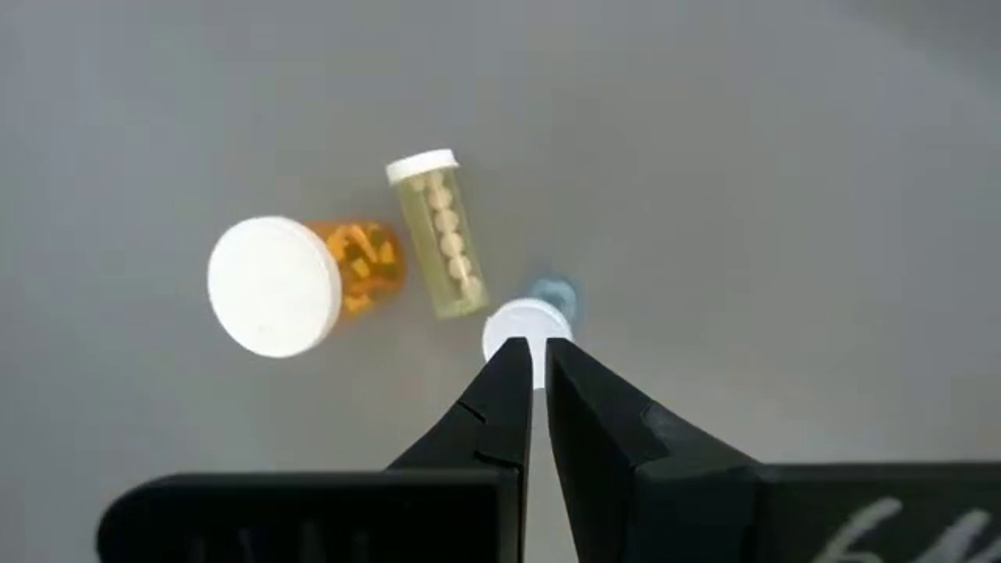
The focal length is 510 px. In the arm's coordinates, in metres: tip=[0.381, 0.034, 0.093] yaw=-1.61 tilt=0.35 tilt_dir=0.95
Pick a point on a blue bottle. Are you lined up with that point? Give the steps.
Blue bottle: pixel (532, 319)
Spot straight below the gripper: (596, 288)
Offset right in the image ≈ -0.015 m
Offset up in the image ≈ -0.003 m
Image right, in the arm's axes = (cos(yaw), sin(yaw)) = (cos(-1.61), sin(-1.61)) = (-0.039, -0.999)
Image up, in the arm's axes = (-sin(yaw), cos(yaw)) = (0.999, -0.039)
Move = offset right × image right + offset up × image up = -0.015 × (-0.039, -0.999) + (-0.003) × (0.999, -0.039) = (-0.002, 0.015) m
Target = tip + move = (0.381, 0.034) + (-0.002, 0.015) = (0.379, 0.049) m
Length of the move = √((-0.002)² + 0.015²) = 0.015 m
Lined up (within 0.02 m)? 0.015 < 0.02, so yes
